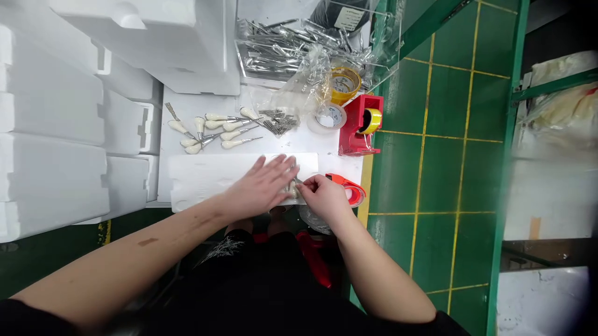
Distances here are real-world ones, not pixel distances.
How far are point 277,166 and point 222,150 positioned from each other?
23.9 centimetres

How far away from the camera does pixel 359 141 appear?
0.428m

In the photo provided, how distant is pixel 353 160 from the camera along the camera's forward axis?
48.4 cm

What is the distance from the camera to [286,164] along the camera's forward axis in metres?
0.287

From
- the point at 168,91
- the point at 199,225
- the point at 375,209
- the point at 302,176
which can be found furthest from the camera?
the point at 375,209

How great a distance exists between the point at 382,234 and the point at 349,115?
570 millimetres

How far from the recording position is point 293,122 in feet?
1.429

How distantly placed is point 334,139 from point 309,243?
100.9 centimetres

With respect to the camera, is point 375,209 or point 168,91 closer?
point 168,91

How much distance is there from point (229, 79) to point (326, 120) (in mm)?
288

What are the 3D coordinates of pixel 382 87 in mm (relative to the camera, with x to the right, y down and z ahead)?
(298, -368, 501)

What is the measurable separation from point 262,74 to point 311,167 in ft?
1.236

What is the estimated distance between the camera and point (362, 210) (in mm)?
509

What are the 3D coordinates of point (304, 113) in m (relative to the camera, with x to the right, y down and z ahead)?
(0.020, -0.184, 0.371)

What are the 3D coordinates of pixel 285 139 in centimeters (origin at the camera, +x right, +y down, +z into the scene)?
(-3.6, -11.6, 44.7)

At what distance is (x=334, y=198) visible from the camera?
0.843ft

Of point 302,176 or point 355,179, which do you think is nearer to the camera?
point 302,176

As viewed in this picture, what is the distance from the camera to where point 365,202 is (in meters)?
0.508

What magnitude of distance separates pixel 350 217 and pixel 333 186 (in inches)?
2.98

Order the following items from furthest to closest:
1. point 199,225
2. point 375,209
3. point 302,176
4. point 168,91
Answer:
1. point 375,209
2. point 168,91
3. point 302,176
4. point 199,225

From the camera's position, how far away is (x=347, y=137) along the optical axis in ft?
1.402

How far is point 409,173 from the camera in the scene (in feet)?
1.798

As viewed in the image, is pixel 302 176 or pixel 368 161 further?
pixel 368 161
